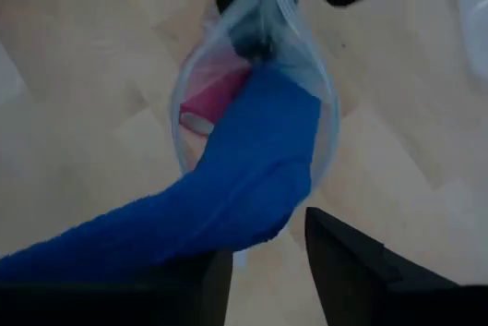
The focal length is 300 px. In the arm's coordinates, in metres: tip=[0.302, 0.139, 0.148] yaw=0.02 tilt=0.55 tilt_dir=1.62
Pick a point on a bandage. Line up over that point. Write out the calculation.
Bandage: at (238, 193)
Going straight down, the gripper lands at: (270, 218)
Offset right in the image ≈ -0.011 m
Offset up in the image ≈ 0.006 m
Image right, in the arm's axes = (cos(yaw), sin(yaw)) = (cos(0.02), sin(0.02)) = (1.000, 0.020)
Image up, in the arm's axes = (-sin(yaw), cos(yaw)) = (-0.020, 1.000)
Move = offset right * image right + offset up * image up = -0.011 * (1.000, 0.020) + 0.006 * (-0.020, 1.000) = (-0.011, 0.006) m
Goal = tip + move = (0.302, 0.139) + (-0.011, 0.006) = (0.291, 0.145) m
Distance to move = sqrt((-0.011)^2 + 0.006^2) = 0.013 m
Lined up before the move (within 0.02 m)? 0.013 < 0.02, so yes
